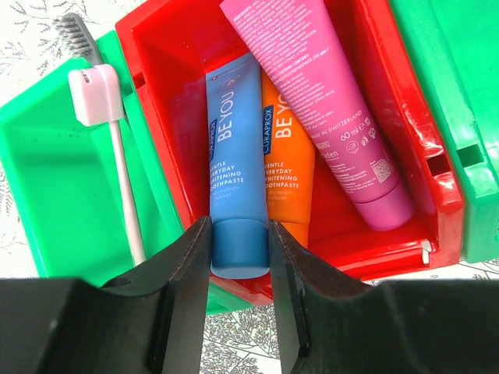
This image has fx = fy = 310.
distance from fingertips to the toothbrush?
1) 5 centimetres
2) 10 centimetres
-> 2)
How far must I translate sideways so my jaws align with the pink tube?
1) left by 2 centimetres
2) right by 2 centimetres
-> 2)
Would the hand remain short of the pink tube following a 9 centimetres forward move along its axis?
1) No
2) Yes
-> 1)
